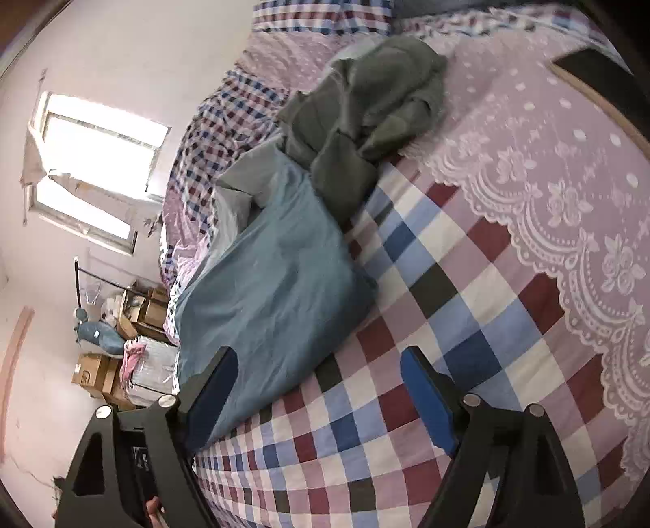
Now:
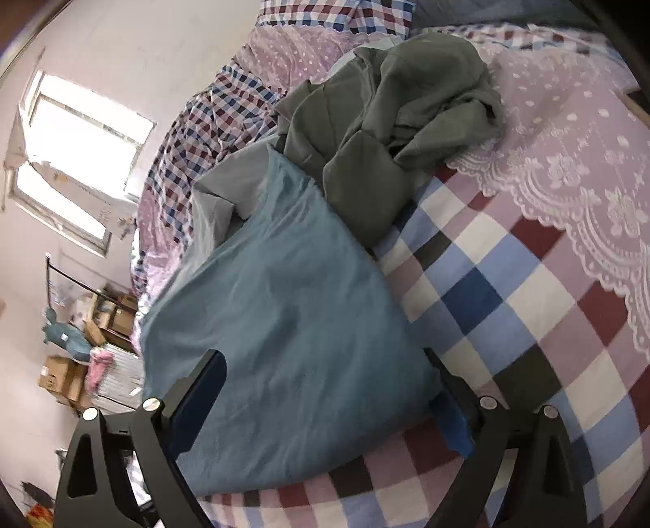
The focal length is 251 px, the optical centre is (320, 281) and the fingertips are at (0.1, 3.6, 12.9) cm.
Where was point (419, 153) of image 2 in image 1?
[375, 147]
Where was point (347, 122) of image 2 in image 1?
[330, 125]
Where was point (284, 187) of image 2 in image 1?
[288, 180]
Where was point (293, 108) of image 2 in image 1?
[290, 116]
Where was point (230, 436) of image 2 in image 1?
[252, 367]
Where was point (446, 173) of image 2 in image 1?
[397, 158]
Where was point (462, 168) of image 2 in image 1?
[408, 153]
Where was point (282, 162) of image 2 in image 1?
[286, 160]
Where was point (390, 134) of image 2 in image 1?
[359, 133]
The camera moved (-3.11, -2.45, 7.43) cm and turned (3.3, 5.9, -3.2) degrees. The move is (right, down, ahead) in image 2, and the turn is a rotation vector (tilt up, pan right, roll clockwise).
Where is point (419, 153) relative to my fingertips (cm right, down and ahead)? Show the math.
Same point in image 1: (375, 147)
Lens distortion: too large to triangulate
Depth by eye ≈ 14.6 cm
Right of the camera ≈ 6.8 cm
Down from the camera ≈ -8.8 cm
From the fingertips = (right, down, depth) - fingertips = (6.8, -8.8, 14.6) - (0.1, 3.6, 12.9) = (6.7, -12.4, 1.7) cm
Between the fingers? no
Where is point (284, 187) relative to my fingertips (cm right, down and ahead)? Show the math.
Same point in image 1: (288, 180)
Lens distortion: small
Without the rotation = (288, 180) rotated by (-3.3, -5.9, 3.2) degrees = (268, 193)
Shift in x = 268 - 284 = -16 px
Pixels from centre = 268 - 320 = -52 px
Depth = (focal length × move right - pixels from centre × move ahead) / shift = (251 × (-3.11) - (-52) × 7.43) / (-16) = (-780.61 - (-386.36)) / (-16) = -394.25 / (-16) = 24.6 cm
Right of the camera ≈ -3.8 cm
Down from the camera ≈ -9.8 cm
From the fingertips = (right, down, depth) - fingertips = (-3.8, -9.8, 24.6) - (0.1, 3.6, 12.9) = (-3.9, -13.4, 11.7) cm
Between the fingers? no
